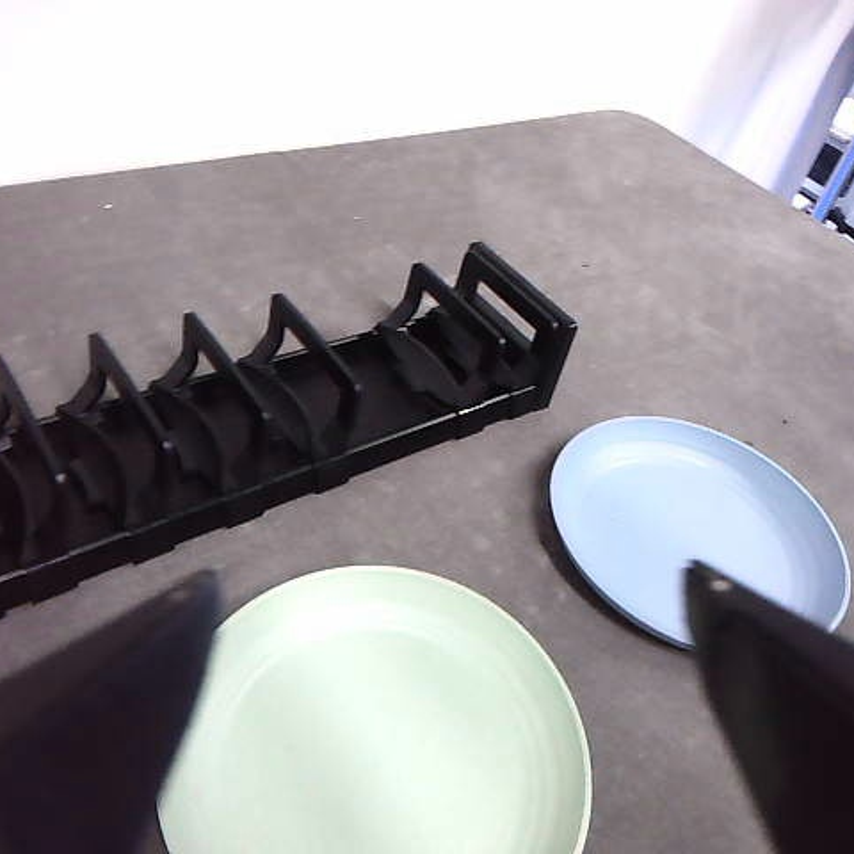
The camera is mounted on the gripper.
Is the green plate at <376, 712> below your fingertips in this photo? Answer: Yes.
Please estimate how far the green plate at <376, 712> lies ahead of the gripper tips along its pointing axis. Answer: About 22.0 cm.
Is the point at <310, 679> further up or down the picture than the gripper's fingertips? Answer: In the picture, the point at <310, 679> appears further down.
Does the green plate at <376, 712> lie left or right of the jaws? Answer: Left for the green plate at <376, 712>.
